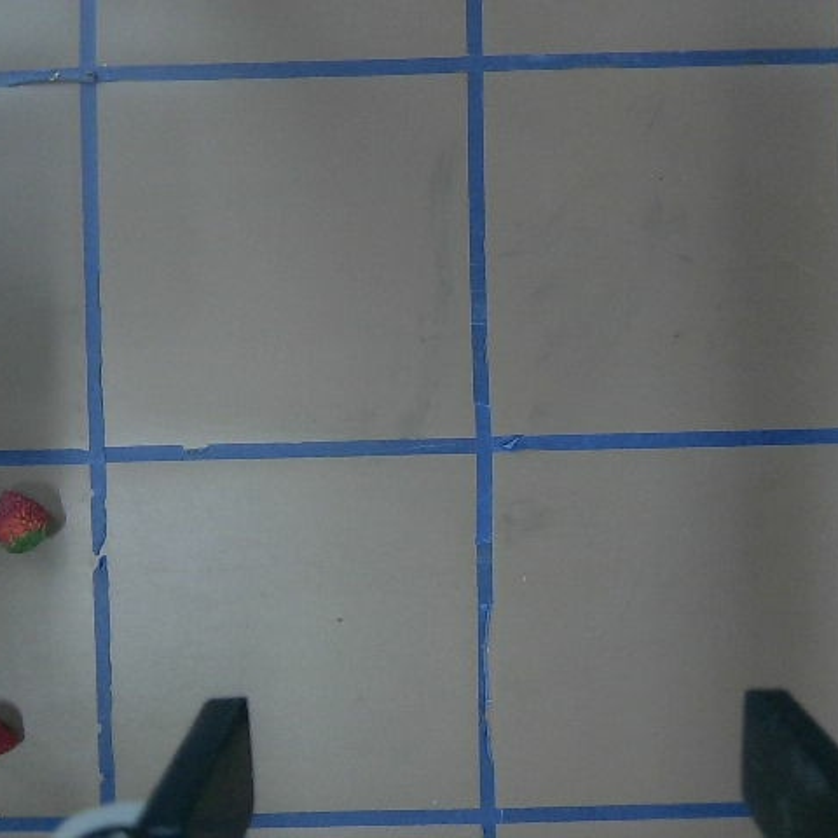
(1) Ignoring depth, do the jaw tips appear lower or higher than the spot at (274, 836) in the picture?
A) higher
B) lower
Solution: A
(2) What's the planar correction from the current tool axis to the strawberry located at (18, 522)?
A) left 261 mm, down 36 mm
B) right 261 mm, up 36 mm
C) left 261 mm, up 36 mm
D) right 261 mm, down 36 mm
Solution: A
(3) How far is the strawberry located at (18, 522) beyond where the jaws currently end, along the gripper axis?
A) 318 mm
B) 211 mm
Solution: A
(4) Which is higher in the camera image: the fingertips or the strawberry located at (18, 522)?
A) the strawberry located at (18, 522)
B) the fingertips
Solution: A
